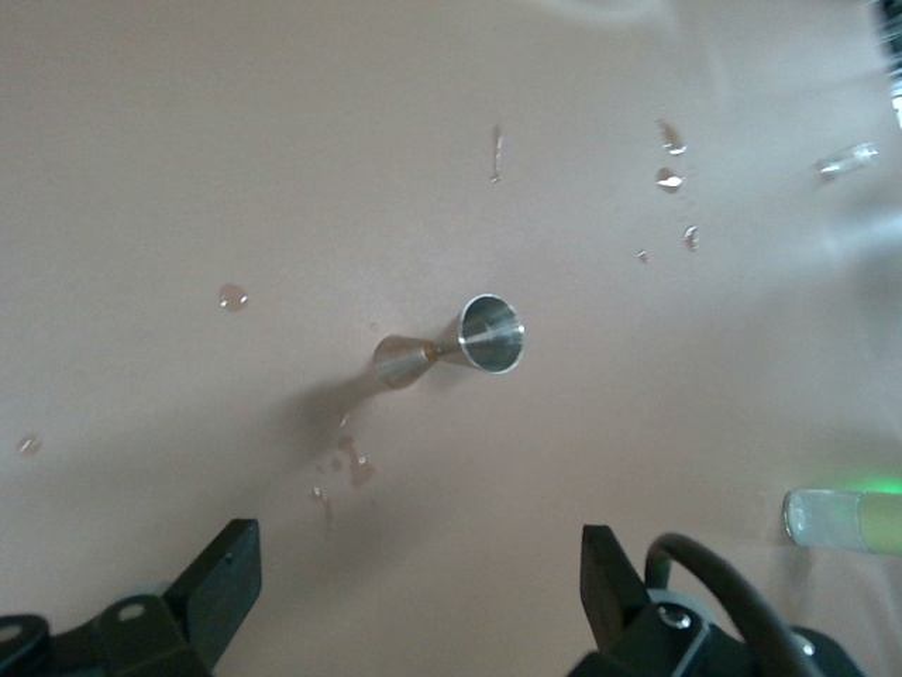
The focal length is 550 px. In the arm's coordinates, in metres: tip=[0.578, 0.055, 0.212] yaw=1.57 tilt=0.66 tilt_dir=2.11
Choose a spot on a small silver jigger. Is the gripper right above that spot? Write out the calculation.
Small silver jigger: at (484, 339)
Where the gripper would land: (249, 513)
Gap right in the picture ≈ 0.112 m
Gap up in the picture ≈ 0.105 m
Picture right, in the arm's axes = (cos(yaw), sin(yaw)) = (cos(1.57), sin(1.57)) = (0.001, 1.000)
Picture up, in the arm's axes = (-sin(yaw), cos(yaw)) = (-1.000, 0.001)
Move = gap right * picture right + gap up * picture up = 0.112 * (0.001, 1.000) + 0.105 * (-1.000, 0.001) = (-0.105, 0.112) m
Target = tip + move = (0.578, 0.055) + (-0.105, 0.112) = (0.473, 0.167) m
Length of the move = sqrt((-0.105)^2 + 0.112^2) = 0.154 m
Lined up (within 0.02 m)? 0.154 >= 0.02, so no
